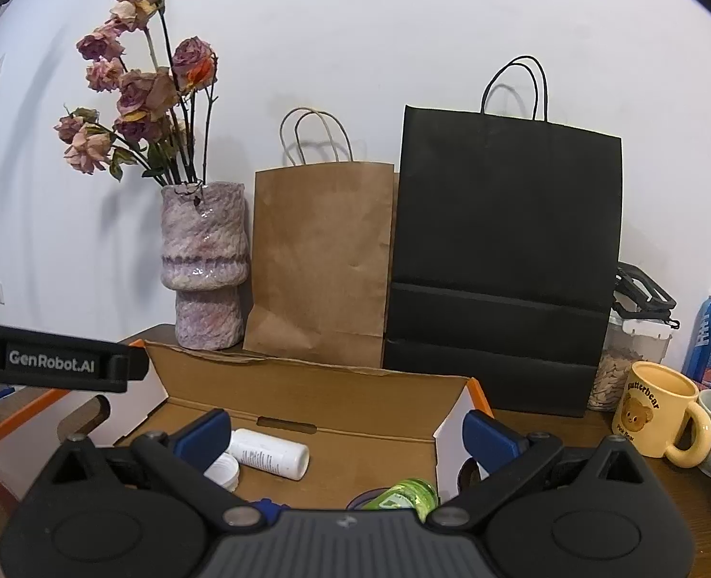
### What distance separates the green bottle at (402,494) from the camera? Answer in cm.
It's about 18.8 centimetres away.

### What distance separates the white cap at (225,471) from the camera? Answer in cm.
It's about 22.3 centimetres away.

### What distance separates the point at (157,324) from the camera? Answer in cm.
It's about 64.7 centimetres away.

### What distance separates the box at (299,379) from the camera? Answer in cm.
It's about 30.9 centimetres away.

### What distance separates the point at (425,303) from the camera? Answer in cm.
It's about 38.1 centimetres away.

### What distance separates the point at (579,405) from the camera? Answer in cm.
It's about 34.2 centimetres away.

